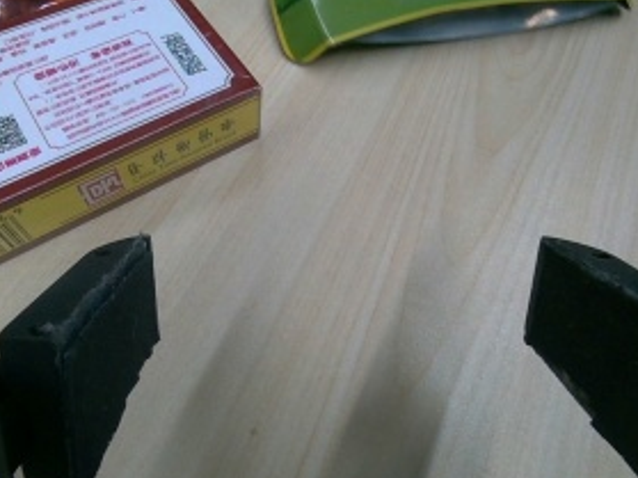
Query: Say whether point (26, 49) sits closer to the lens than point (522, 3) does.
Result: Yep
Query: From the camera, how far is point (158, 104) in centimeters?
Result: The camera's distance to point (158, 104) comes out to 13.1 centimetres.
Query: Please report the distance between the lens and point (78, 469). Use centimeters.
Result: The range from the camera to point (78, 469) is 6.3 centimetres.
